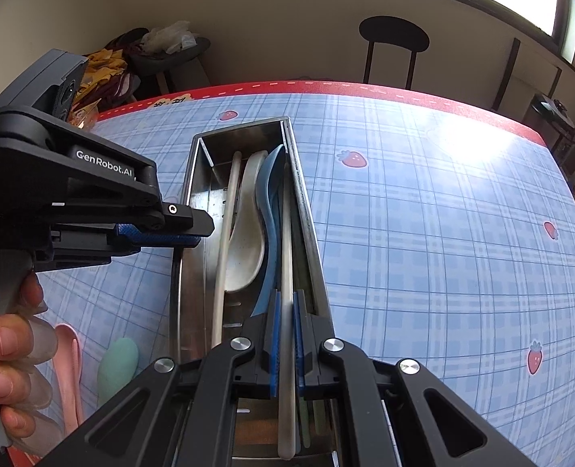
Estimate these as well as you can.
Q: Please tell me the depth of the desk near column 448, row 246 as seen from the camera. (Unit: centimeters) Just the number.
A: 18.2
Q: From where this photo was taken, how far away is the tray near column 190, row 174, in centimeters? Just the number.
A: 19.6
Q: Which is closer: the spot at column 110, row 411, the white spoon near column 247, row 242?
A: spot at column 110, row 411
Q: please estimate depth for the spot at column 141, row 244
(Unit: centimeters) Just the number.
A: 13.6
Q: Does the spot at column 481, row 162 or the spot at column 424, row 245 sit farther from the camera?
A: spot at column 481, row 162
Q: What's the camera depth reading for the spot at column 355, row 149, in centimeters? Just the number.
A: 24.8
